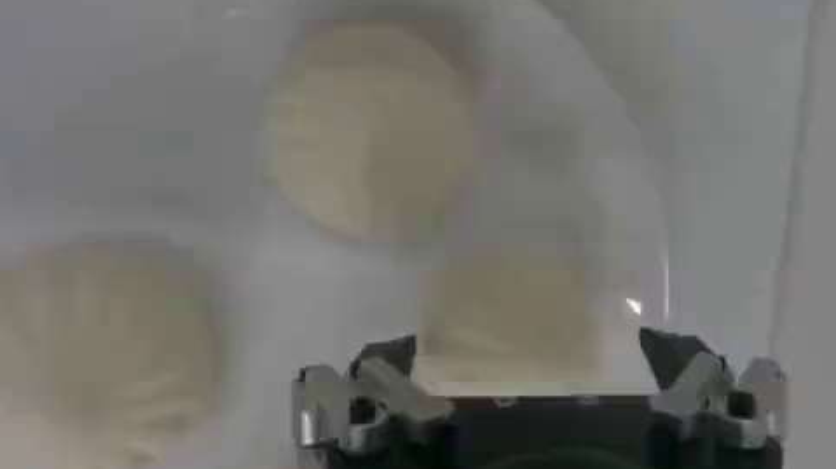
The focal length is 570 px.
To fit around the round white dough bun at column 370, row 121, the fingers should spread 7.9 cm.
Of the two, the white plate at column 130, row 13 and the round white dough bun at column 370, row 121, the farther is the round white dough bun.
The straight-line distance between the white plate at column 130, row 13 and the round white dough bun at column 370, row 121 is 8.6 cm.
